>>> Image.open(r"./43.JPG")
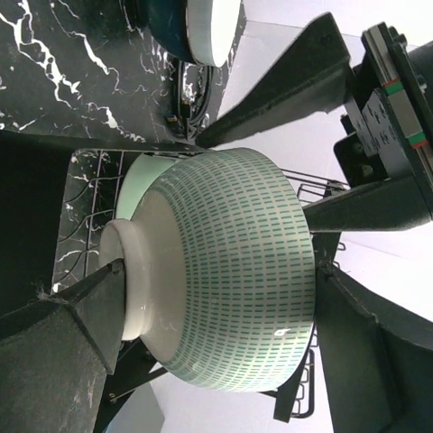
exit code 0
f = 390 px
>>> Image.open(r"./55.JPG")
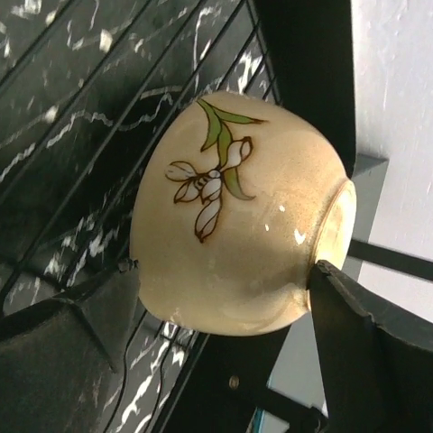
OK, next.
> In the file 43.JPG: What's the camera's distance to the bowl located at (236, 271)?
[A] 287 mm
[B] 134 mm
B
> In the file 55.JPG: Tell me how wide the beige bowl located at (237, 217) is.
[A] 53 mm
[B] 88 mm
B
